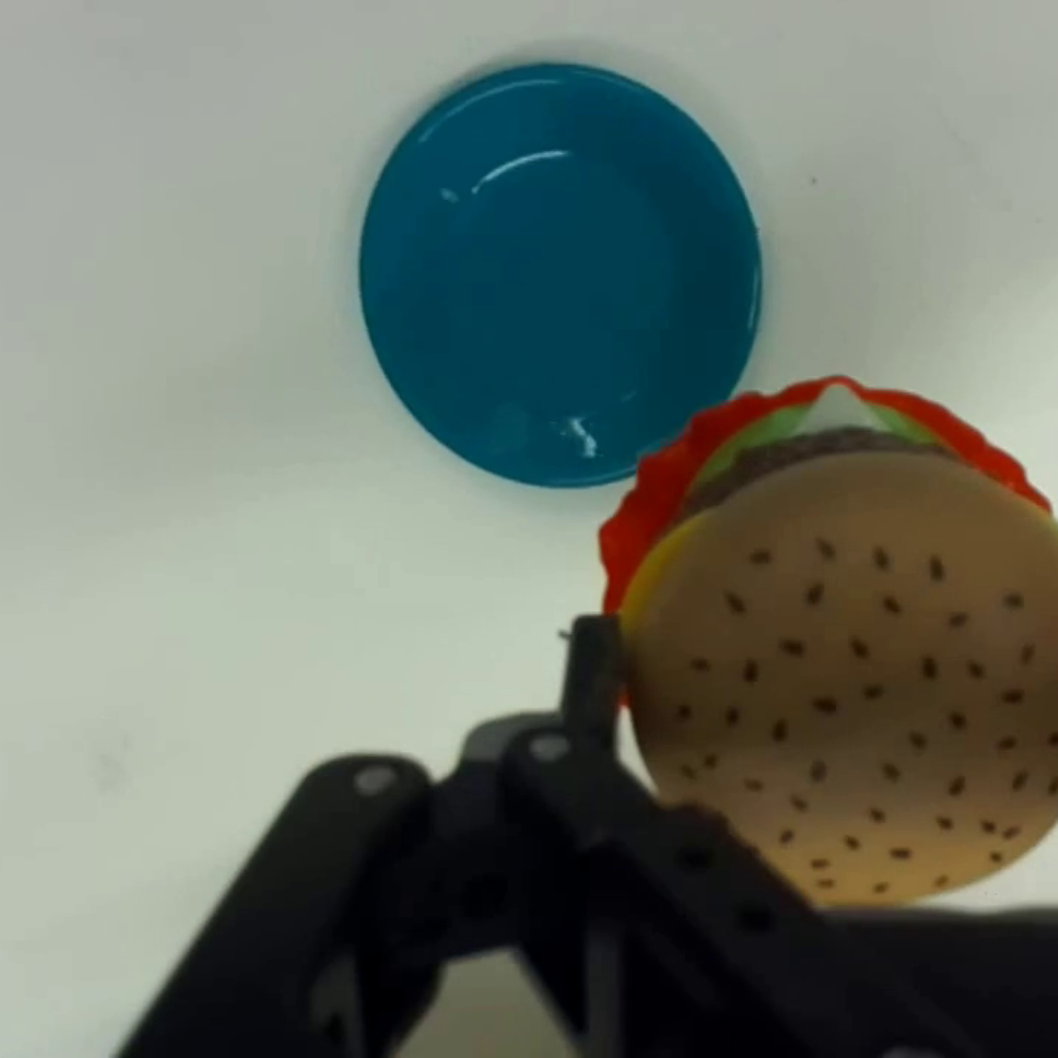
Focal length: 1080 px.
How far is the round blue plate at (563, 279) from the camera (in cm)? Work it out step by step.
Physical size ≈ 9.9 cm
Edge pixels: (397, 398), (714, 142)
Size in the image = √((714 − 397)² + (398 − 142)²) = 407 px
Distance from the camera = focal length × physical size / size in the image = 1080 × 9.9 / 407 = 26.3 cm
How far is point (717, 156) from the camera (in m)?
0.25
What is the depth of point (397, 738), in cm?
30.7
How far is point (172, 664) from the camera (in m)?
0.31
